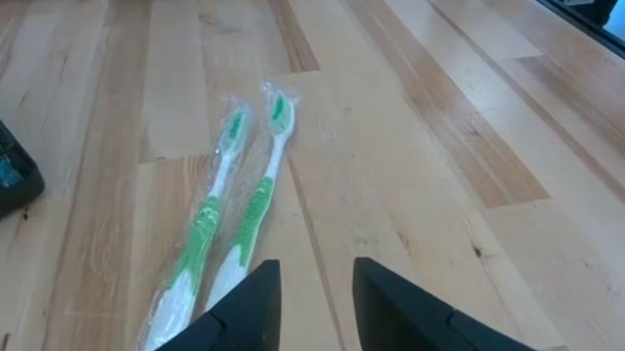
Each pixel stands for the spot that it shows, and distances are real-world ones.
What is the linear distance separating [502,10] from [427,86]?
0.520 feet

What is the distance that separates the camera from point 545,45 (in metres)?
0.35

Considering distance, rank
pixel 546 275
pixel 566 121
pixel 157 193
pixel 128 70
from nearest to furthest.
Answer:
1. pixel 546 275
2. pixel 157 193
3. pixel 566 121
4. pixel 128 70

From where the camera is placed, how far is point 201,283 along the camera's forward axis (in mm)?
179

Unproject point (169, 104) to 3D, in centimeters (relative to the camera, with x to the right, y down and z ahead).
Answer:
(-10.0, -4.9, 28.3)

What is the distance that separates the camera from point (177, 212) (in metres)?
0.21

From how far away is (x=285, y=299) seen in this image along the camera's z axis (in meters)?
0.18

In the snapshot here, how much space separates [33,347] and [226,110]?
0.580 ft

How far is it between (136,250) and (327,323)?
0.324ft

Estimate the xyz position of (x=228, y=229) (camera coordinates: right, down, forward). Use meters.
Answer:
(-0.042, 0.027, 0.203)

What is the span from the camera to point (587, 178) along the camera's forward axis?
242mm

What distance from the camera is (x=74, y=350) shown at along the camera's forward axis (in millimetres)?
158

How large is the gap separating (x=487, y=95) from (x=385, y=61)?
0.08 meters

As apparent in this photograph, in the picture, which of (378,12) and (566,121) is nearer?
(566,121)

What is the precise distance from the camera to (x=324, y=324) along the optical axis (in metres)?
0.17

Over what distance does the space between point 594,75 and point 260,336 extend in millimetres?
348

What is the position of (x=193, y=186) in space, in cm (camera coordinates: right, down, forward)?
(-6.7, 0.7, 22.7)

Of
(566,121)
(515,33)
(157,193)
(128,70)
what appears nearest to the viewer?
(157,193)

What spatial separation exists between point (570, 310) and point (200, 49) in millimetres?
304

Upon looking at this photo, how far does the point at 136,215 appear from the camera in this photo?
21.1 cm

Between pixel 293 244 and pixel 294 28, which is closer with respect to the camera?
pixel 293 244

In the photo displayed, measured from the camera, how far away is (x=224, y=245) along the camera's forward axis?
0.20 meters

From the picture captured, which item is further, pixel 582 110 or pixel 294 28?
pixel 294 28
